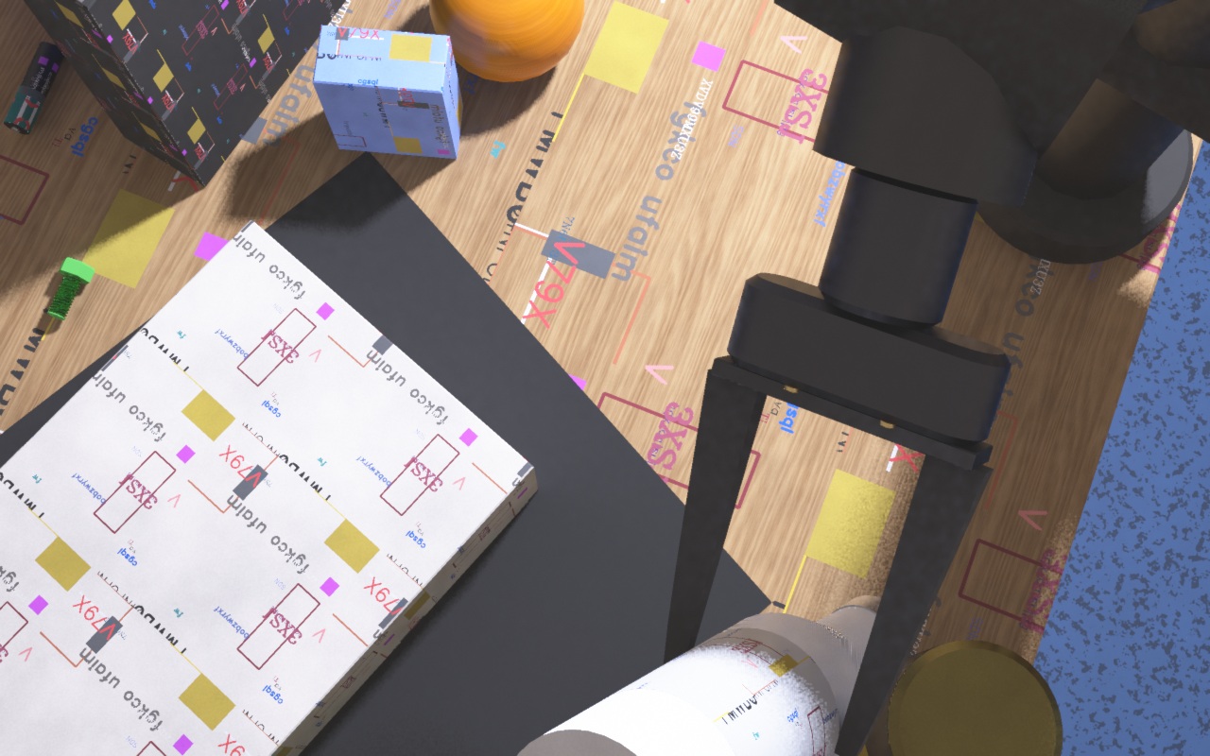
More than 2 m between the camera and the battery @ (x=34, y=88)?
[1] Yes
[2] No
[2] No
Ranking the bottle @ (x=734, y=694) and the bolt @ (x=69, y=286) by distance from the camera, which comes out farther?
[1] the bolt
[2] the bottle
[1] the bolt
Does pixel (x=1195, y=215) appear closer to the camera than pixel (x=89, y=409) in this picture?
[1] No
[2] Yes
[1] No
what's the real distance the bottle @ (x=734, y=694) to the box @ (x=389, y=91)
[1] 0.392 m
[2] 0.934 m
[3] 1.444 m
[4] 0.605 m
[1] 0.392 m
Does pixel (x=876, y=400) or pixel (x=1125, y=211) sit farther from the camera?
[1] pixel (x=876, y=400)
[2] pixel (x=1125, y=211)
[2] pixel (x=1125, y=211)
